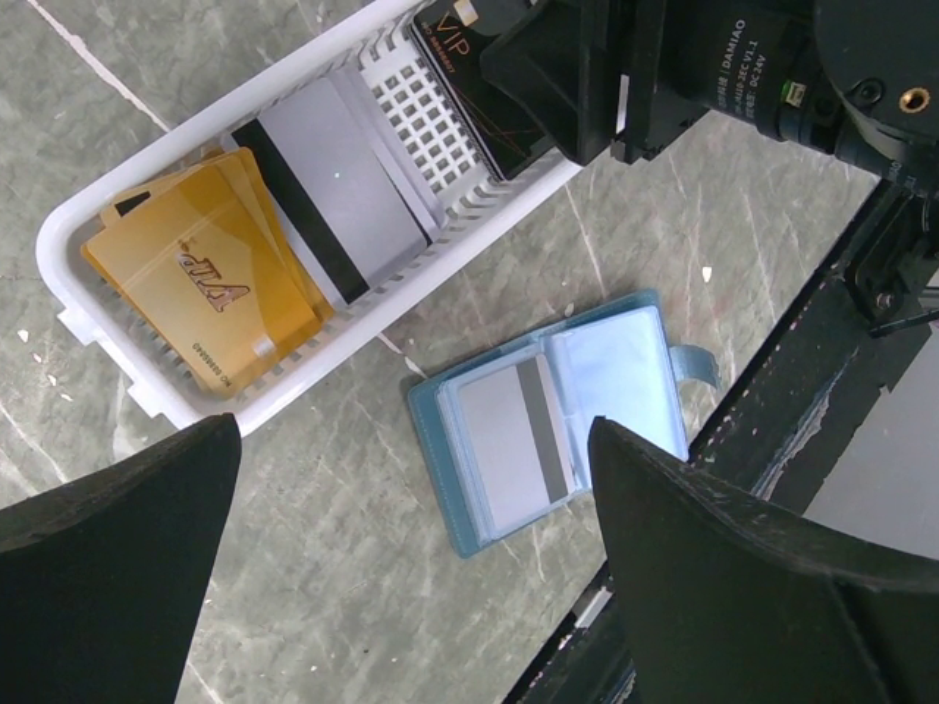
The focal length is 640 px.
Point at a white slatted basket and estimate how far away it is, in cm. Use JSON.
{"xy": [487, 206], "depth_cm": 30.2}
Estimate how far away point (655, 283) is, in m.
0.382
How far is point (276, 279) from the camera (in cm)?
26.4
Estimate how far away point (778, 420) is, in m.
0.442
